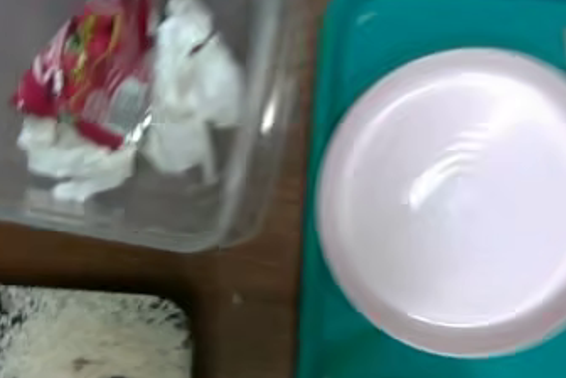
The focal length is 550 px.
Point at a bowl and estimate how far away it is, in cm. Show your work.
Pixel: (475, 188)
Edges: (473, 49), (473, 356)
Size in the image = 356 - 49 = 307 px
Physical size ~ 18.7 cm
Depth = focal length * physical size / size in the image = 550 * 18.7 / 307 = 33.5 cm
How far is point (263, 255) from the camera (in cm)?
35.2
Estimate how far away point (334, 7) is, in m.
0.325
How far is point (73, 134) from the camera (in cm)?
29.0
